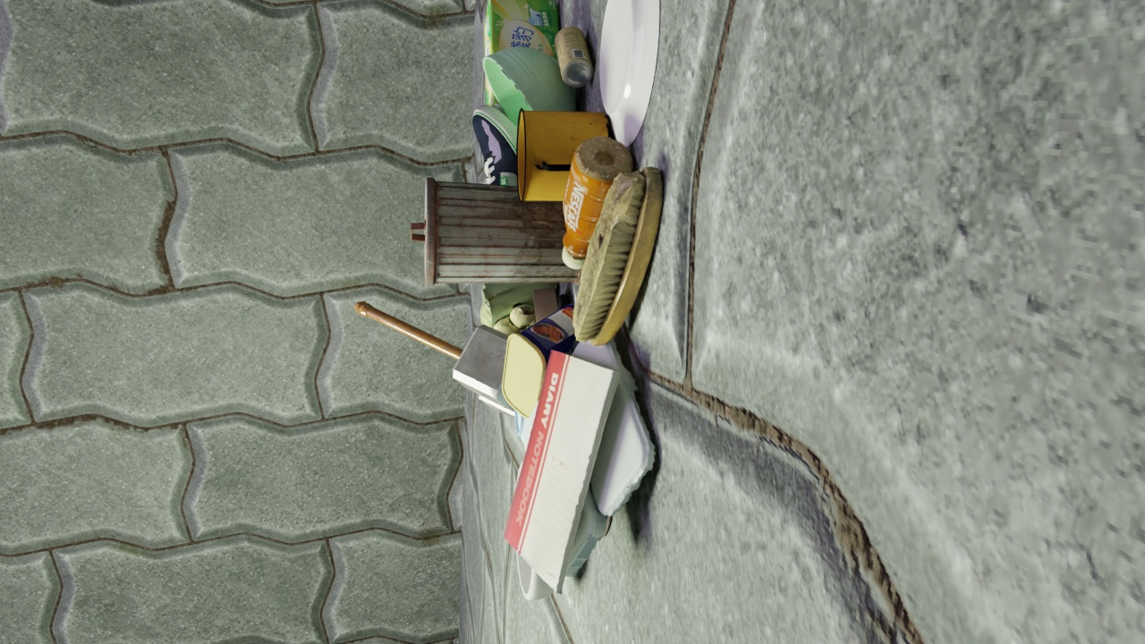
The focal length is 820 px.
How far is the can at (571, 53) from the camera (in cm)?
99.0
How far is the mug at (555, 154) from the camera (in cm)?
88.6
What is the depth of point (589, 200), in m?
0.818
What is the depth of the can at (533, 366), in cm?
94.5
